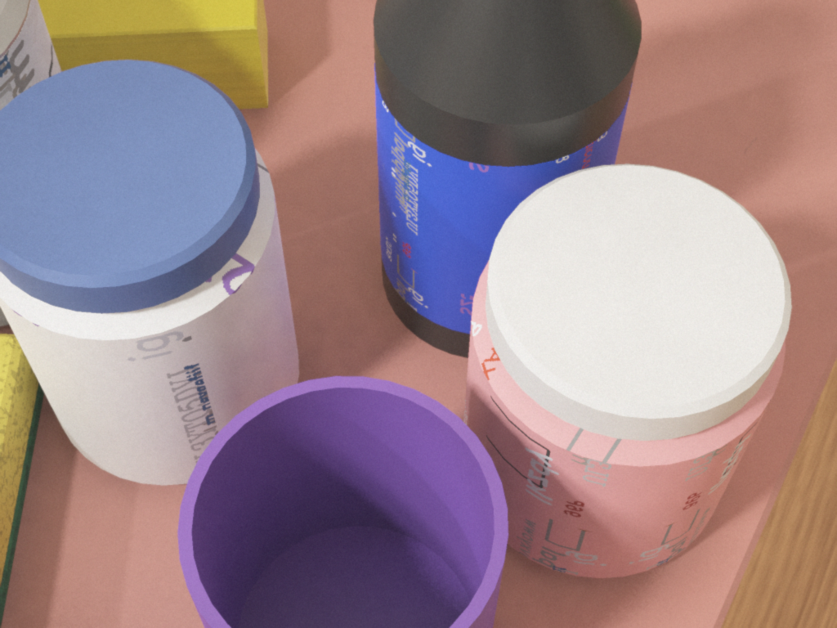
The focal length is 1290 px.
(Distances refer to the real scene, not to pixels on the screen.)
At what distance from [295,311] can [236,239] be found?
10.8cm

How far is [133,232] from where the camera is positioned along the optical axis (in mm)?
293

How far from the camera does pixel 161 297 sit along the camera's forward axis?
296 millimetres

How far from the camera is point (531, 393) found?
295 millimetres

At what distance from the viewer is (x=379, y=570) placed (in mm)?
360

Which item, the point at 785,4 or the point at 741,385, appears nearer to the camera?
the point at 741,385

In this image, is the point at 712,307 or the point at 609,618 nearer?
the point at 712,307

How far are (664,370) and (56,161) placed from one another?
0.15 metres

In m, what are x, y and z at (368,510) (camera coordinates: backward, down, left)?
(-0.357, 0.055, 0.014)

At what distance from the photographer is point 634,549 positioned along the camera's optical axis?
34.0 centimetres

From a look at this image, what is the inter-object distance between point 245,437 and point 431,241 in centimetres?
8.8

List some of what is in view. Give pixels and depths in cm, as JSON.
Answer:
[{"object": "jar", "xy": [141, 262], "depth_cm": 28.8}]

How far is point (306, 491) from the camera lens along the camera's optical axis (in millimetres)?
339

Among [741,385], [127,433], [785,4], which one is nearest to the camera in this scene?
[741,385]

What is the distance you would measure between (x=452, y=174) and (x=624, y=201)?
0.146 ft

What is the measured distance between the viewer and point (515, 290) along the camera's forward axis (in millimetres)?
296

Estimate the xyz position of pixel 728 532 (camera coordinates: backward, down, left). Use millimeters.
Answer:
(-371, 63, -89)

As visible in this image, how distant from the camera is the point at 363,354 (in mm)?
401
